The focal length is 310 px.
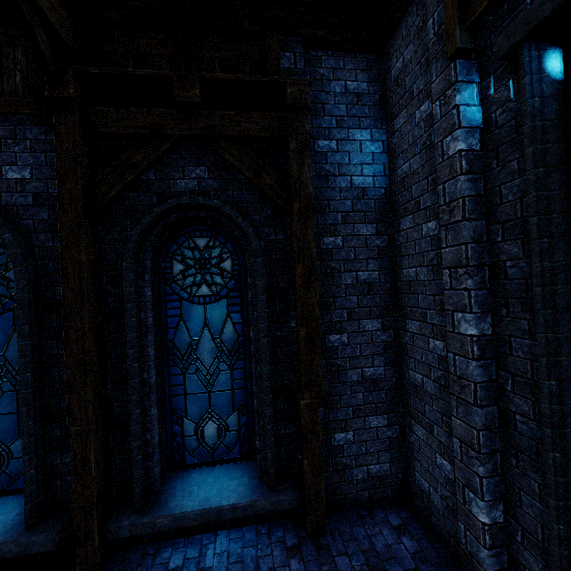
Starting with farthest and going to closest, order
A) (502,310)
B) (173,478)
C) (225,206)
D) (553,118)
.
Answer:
(173,478) > (225,206) > (502,310) > (553,118)

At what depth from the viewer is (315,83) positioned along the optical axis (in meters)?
4.72

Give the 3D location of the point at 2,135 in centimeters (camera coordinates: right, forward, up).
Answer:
(-374, 415, 199)

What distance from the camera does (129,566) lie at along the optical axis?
160 inches

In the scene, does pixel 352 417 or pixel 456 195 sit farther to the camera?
pixel 352 417

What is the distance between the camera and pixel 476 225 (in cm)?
318

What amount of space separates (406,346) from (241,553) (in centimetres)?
355

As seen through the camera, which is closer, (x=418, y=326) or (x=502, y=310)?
(x=502, y=310)

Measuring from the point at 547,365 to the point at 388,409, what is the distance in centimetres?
269

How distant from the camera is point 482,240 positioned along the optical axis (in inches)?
126

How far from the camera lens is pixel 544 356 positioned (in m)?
2.57

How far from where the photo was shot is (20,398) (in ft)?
12.9

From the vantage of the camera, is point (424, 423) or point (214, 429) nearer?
point (424, 423)

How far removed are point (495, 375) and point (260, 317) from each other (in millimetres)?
2815

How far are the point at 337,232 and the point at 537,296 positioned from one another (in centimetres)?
271

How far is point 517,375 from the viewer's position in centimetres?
298

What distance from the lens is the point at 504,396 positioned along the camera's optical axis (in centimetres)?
315

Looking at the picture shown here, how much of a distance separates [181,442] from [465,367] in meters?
4.13

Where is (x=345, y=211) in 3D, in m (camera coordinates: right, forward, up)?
(0.94, 4.78, 1.16)

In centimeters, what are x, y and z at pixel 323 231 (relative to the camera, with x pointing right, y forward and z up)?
(59, 473, 83)

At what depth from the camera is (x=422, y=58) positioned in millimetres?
3817

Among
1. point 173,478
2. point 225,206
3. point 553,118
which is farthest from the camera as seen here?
point 173,478

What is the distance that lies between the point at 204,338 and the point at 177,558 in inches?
111
